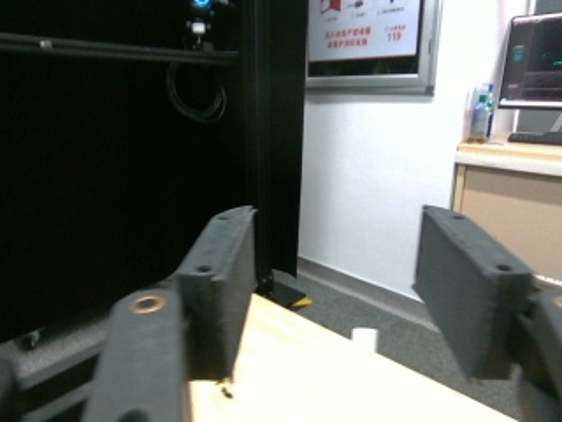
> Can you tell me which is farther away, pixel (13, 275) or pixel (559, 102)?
Pixel (559, 102).
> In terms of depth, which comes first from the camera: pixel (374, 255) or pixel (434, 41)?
Pixel (434, 41).
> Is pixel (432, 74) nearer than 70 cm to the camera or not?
Nope.
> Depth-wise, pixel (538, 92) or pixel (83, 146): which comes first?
Pixel (83, 146).
